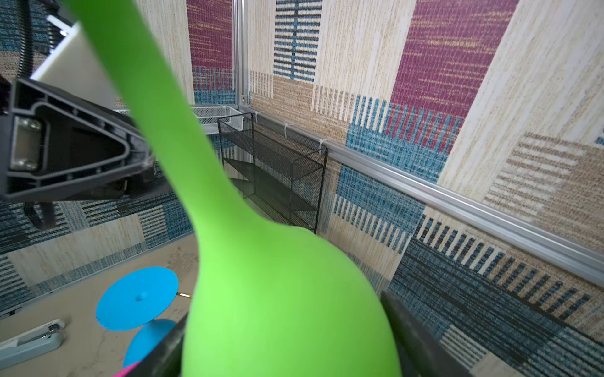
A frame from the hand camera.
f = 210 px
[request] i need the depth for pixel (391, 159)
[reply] 0.466 meters
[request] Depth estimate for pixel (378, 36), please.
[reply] 0.406 meters
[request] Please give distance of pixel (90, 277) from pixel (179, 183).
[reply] 0.787 meters
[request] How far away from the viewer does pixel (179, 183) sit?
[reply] 0.058 meters
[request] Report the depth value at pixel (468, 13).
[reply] 0.314 meters
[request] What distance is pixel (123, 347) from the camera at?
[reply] 0.454 meters
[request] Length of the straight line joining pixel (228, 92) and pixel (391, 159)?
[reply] 0.569 meters
